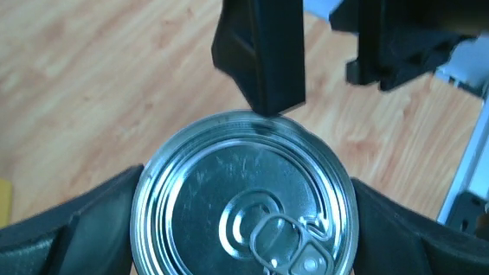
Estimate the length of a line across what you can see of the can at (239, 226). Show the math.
Real size ≈ 8.1 cm
Endpoints: (131, 226), (357, 226)
Apparent size = 357 − 131 = 226 px
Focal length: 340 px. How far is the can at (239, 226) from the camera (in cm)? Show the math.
Distance = focal length × real size ÷ apparent size = 340 × 8.1 ÷ 226 = 12.2 cm
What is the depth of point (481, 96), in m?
0.477
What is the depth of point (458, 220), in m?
0.382
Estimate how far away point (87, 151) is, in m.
0.409
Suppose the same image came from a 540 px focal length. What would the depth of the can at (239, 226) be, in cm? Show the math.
Distance = focal length × real size ÷ apparent size = 540 × 8.1 ÷ 226 = 19.4 cm
